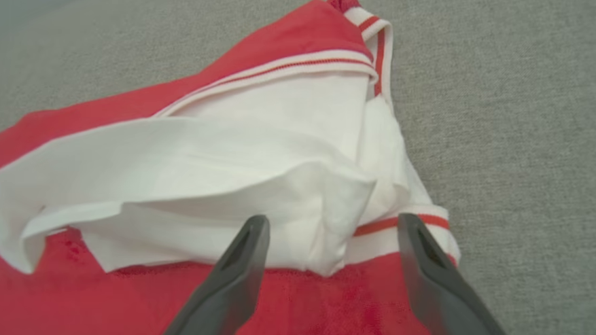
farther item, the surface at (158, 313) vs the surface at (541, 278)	surface at (158, 313)
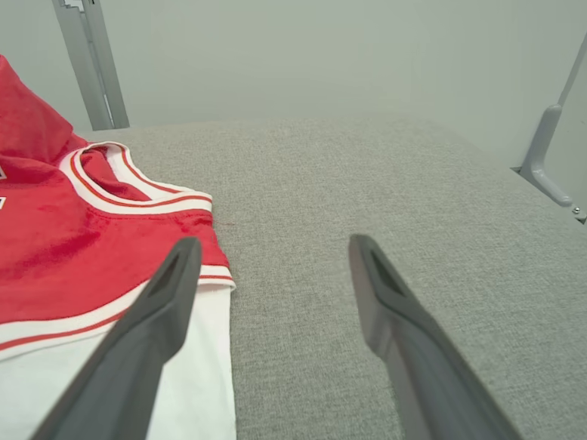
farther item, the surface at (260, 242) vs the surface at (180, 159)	surface at (180, 159)
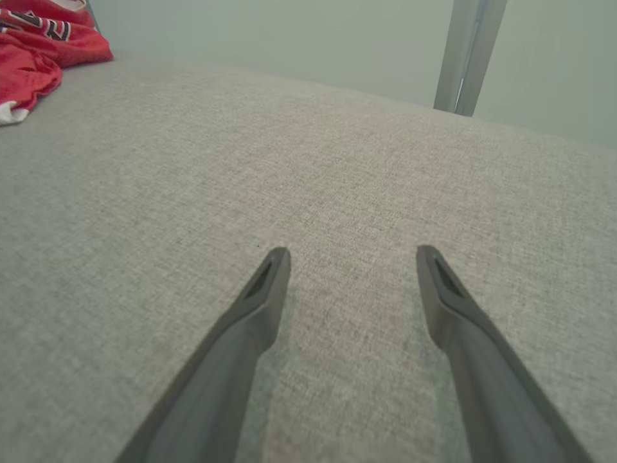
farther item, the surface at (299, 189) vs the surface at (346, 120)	surface at (346, 120)
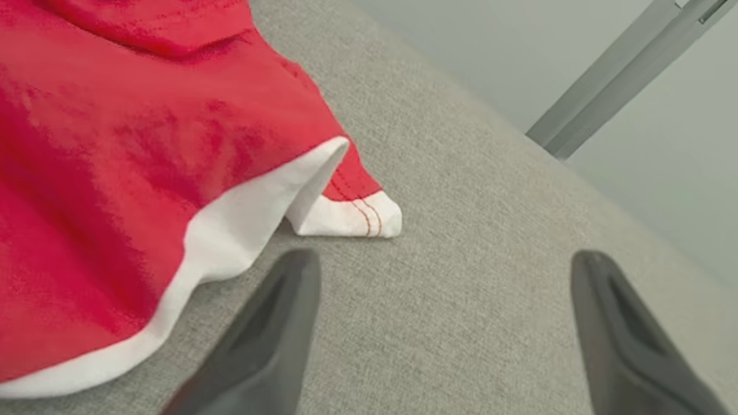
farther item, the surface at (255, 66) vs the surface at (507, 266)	surface at (507, 266)
